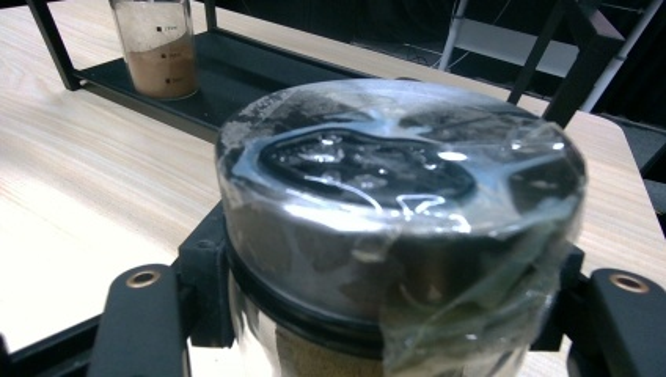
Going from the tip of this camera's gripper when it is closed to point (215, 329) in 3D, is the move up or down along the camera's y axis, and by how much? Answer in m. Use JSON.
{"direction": "down", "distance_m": 0.025}

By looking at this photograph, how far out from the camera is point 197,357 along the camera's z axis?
0.165 metres

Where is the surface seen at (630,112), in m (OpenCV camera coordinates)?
(1.629, -0.415, 1.852)

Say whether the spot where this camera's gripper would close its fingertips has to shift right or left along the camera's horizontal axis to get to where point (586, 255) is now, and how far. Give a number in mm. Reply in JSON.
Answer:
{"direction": "right", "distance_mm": 177}

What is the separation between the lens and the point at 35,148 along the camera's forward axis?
26.6 centimetres

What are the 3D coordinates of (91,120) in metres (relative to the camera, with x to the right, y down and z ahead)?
(-0.217, -0.061, 0.305)

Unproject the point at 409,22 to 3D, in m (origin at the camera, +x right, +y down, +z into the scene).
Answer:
(0.477, -1.028, 2.112)

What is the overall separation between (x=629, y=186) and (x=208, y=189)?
1.262 ft

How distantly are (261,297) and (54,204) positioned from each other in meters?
0.236

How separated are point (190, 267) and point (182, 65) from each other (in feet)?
0.943

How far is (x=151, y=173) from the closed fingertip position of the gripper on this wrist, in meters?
0.210

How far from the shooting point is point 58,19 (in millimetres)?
489

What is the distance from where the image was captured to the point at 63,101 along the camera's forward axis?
324 millimetres

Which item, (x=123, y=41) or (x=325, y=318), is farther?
(x=123, y=41)

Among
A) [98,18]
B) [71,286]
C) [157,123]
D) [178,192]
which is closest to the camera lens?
[71,286]

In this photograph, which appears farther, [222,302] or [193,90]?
[193,90]

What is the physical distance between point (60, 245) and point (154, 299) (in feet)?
0.633

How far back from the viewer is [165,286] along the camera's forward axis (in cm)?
6.5

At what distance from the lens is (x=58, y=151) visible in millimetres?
267

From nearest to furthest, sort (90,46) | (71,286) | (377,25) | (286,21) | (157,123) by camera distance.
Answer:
1. (71,286)
2. (157,123)
3. (90,46)
4. (286,21)
5. (377,25)

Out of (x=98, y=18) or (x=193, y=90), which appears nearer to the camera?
(x=193, y=90)

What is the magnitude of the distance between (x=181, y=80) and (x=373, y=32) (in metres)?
2.139

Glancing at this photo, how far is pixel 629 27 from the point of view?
4.924 ft

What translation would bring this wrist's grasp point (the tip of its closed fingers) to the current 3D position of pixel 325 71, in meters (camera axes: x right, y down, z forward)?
(-0.017, -0.148, 0.302)

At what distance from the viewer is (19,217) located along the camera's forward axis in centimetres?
21.5

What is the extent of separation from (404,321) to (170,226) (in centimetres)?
20.6

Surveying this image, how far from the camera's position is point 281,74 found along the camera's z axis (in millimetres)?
393
